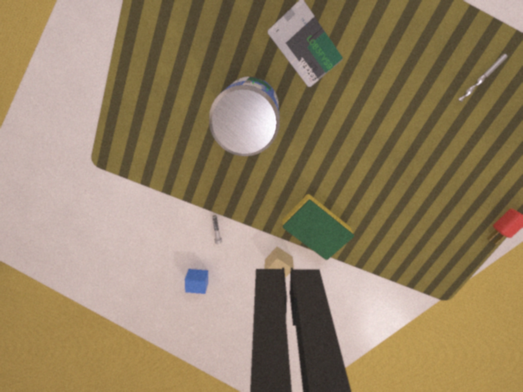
Operator: How much do I need to move up or down, in my own frame, to center the gripper on the can?
Robot: up: 3.7 cm
Operator: Straight-line distance, gripper fingertips to the card?
Robot: 34.2 cm
Operator: Which way, and how far, should the hand shift sideways to be centered on the drill bit?
Robot: right: 26.4 cm
